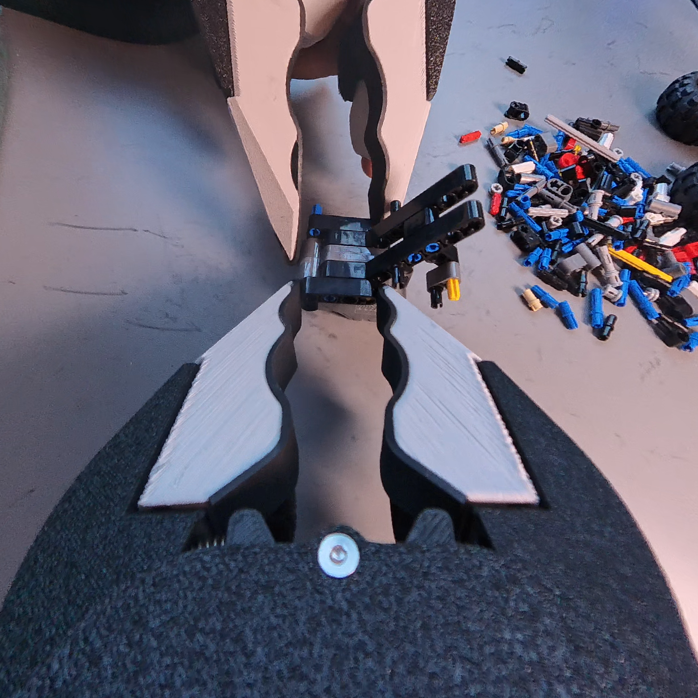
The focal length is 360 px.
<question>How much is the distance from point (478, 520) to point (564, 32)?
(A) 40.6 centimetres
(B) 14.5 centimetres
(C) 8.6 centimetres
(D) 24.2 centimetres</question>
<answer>(A)</answer>
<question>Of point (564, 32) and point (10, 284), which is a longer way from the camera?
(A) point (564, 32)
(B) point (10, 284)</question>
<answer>(A)</answer>
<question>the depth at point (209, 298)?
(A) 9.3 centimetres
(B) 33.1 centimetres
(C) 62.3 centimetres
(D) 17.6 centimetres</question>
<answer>(D)</answer>
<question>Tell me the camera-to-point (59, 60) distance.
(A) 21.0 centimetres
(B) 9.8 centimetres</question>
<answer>(A)</answer>
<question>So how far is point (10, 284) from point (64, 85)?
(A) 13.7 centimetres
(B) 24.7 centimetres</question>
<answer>(A)</answer>
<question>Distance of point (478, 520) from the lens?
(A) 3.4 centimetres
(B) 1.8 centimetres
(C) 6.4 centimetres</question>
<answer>(C)</answer>
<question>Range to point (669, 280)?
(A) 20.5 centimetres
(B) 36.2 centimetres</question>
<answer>(A)</answer>
